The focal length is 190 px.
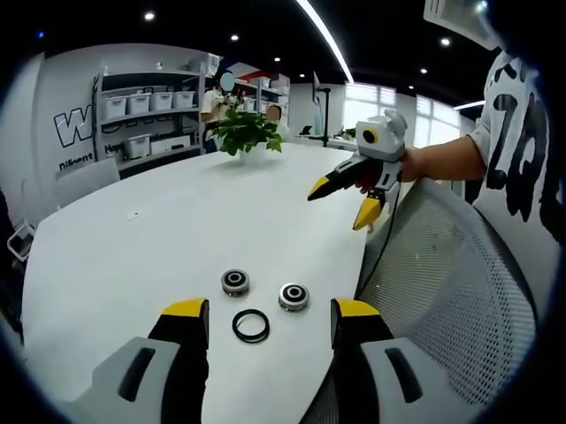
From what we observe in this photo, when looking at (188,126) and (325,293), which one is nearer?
(325,293)

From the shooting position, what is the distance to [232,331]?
0.195 meters

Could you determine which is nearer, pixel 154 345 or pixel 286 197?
pixel 154 345

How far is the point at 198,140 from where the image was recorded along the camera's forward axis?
2.546 meters

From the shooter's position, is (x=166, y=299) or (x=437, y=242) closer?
(x=437, y=242)

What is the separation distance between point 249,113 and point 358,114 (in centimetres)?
494.0

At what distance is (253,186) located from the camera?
657mm

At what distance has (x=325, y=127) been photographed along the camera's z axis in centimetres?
200.4

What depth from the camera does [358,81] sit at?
156.93 inches

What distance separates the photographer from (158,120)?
2086 mm

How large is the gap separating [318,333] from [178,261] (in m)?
0.262

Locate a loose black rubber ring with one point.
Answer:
[252, 326]

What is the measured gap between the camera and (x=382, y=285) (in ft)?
0.818

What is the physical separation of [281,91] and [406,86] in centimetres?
350.8

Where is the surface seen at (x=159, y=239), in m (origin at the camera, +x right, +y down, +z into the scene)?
(-0.259, 0.054, 0.350)

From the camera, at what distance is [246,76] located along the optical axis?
325.5cm

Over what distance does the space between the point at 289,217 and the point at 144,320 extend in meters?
0.378

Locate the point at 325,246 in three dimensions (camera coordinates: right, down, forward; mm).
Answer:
(93, 61, 362)
